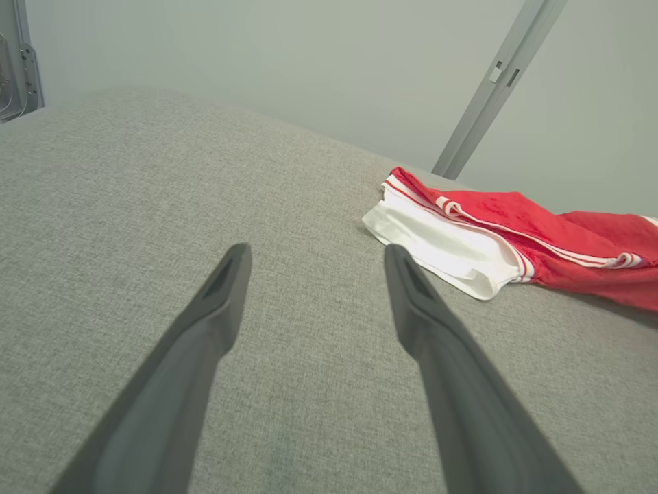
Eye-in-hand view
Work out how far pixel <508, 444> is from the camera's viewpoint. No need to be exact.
Its depth is about 0.06 m.
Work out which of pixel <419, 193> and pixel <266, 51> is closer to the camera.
Pixel <419, 193> is in front.
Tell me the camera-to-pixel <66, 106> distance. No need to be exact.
0.33 m, roughly.
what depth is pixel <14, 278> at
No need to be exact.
The camera is 0.17 m from pixel <14, 278>.
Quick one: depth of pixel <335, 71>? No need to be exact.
Its depth is about 0.67 m.
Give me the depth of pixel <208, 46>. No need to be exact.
Its depth is about 0.66 m.
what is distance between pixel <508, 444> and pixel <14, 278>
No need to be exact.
I get 0.23 m.
